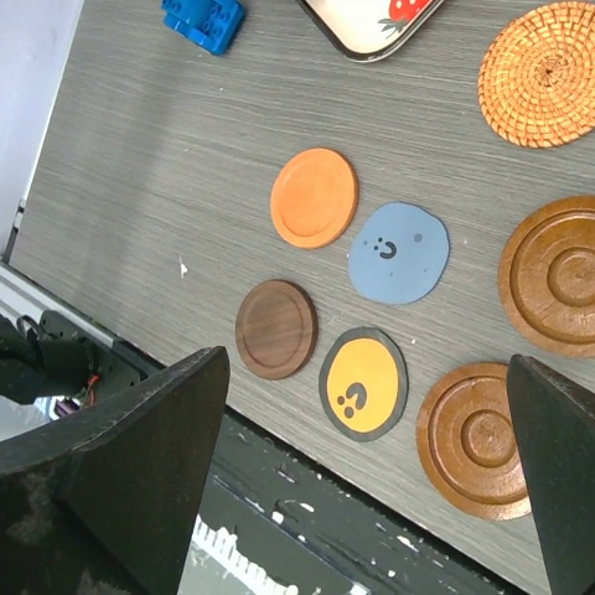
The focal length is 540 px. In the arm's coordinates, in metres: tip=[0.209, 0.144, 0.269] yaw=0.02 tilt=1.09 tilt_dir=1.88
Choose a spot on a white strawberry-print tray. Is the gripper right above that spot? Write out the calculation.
White strawberry-print tray: at (368, 25)
Where the gripper would land: (546, 369)
Gap right in the image ≈ -0.135 m
Gap up in the image ≈ 0.295 m
Image right, in the arm's axes = (cos(yaw), sin(yaw)) = (cos(0.02), sin(0.02)) = (1.000, 0.020)
Image up, in the arm's axes = (-sin(yaw), cos(yaw)) = (-0.020, 1.000)
Move = gap right × image right + gap up × image up = -0.135 × (1.000, 0.020) + 0.295 × (-0.020, 1.000) = (-0.141, 0.292) m
Goal = tip + move = (0.209, 0.144) + (-0.141, 0.292) = (0.068, 0.436) m
Length of the move = √((-0.141)² + 0.292²) = 0.324 m
Lined up (within 0.02 m)? 0.324 ≥ 0.02, so no
